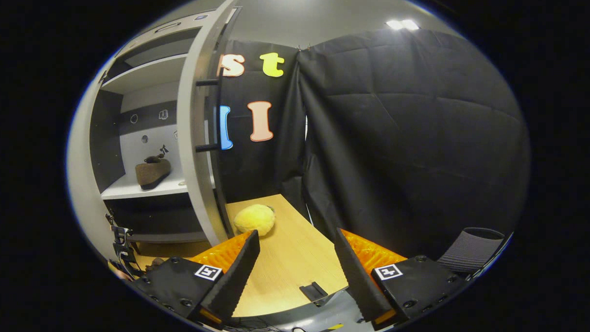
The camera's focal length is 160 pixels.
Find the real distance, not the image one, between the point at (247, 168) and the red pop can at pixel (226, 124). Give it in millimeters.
not visible
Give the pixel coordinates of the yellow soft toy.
(254, 218)
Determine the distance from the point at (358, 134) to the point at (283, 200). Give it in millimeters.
about 621 millimeters
